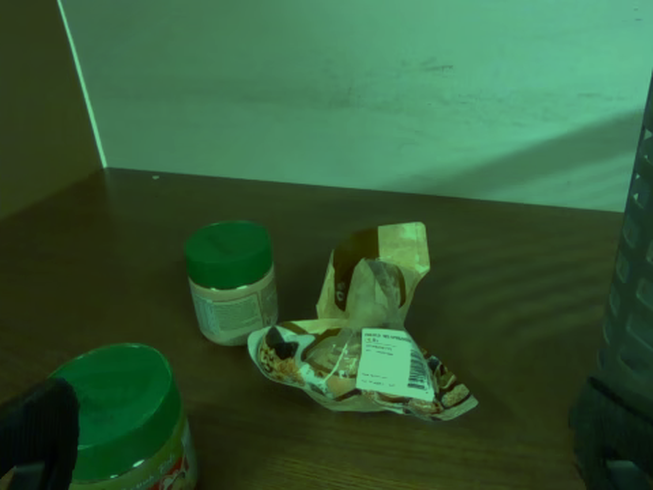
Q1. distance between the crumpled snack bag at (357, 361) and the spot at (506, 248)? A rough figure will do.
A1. That's roughly 294 millimeters.

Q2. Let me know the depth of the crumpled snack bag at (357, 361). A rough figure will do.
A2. Around 273 millimeters.

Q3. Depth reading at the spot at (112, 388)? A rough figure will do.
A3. It's 224 millimeters away.

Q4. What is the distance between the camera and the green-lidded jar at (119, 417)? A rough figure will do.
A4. Somewhere near 210 millimeters.

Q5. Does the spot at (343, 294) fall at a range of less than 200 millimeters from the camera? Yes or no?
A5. no

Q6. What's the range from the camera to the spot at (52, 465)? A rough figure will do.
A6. 88 millimeters.

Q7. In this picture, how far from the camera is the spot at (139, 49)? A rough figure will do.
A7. It's 629 millimeters away.

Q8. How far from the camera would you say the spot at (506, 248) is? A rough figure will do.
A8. 491 millimeters or so.

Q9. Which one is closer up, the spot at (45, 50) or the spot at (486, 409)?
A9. The spot at (486, 409) is closer.

